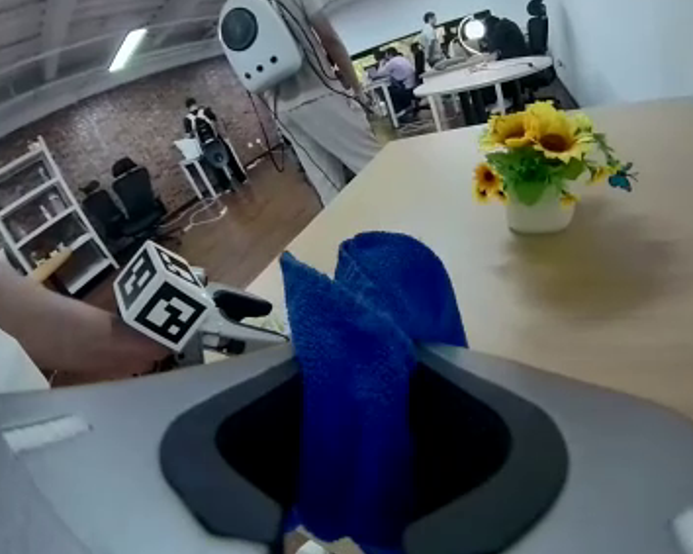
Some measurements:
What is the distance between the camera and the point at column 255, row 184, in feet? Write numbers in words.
Thirteen feet.
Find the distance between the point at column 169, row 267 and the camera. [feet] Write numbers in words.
One foot.
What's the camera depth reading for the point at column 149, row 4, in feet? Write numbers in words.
Eight feet.
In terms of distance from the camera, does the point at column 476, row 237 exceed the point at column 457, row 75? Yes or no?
No.
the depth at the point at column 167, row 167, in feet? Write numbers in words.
Fourteen feet.
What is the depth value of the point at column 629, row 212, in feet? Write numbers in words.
One foot.
